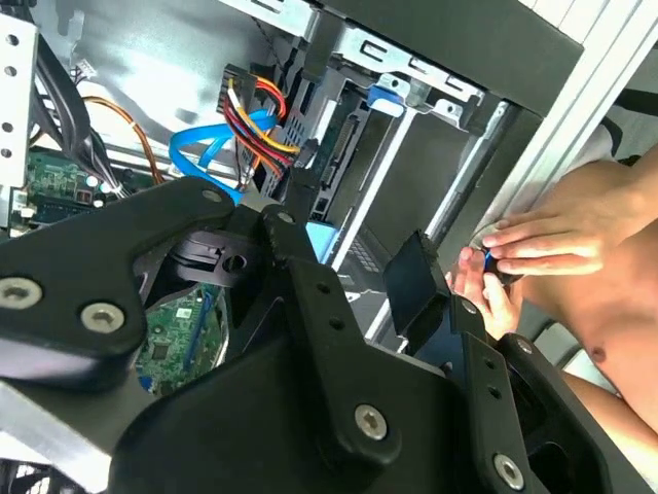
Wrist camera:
Operator: Need the closer of the surface at x=575, y=73 and the surface at x=315, y=224 to the camera. Use a full sentence.
Robot: Of the surface at x=575, y=73 and the surface at x=315, y=224, the lower depth value goes to the surface at x=315, y=224.
Operator: Work out how far the surface at x=508, y=325 is from the camera's viewpoint. Answer in centimeters. Use a full sentence.
Robot: The depth of the surface at x=508, y=325 is 50.7 centimeters.
Operator: What depth would a depth sensor at the camera report for the surface at x=380, y=136? Answer in centimeters. Use a full sentence.
Robot: The surface at x=380, y=136 has a depth from the camera of 20.8 centimeters.
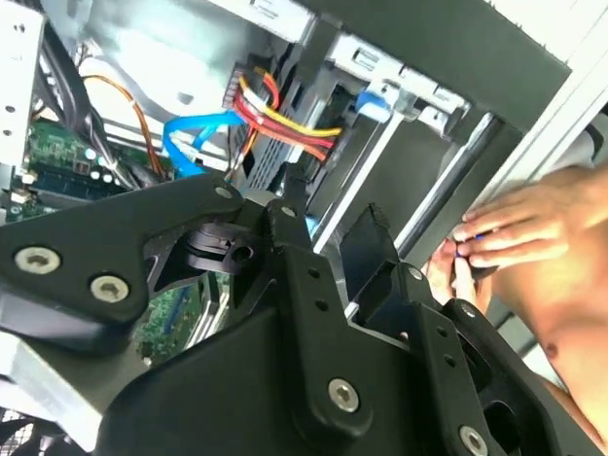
Operator: Need the closer of the surface at x=355, y=176 and the surface at x=180, y=331 to the camera. Use a full sentence.
Robot: Of the surface at x=355, y=176 and the surface at x=180, y=331, the lower depth value goes to the surface at x=355, y=176.
Operator: Work out how far the surface at x=388, y=40 is from the camera's viewpoint. Answer in centimeters. Use a full sentence.
Robot: The depth of the surface at x=388, y=40 is 15.7 centimeters.
Operator: What depth would a depth sensor at the camera report for the surface at x=171, y=294? Answer in centimeters. Use a full sentence.
Robot: The surface at x=171, y=294 has a depth from the camera of 41.1 centimeters.
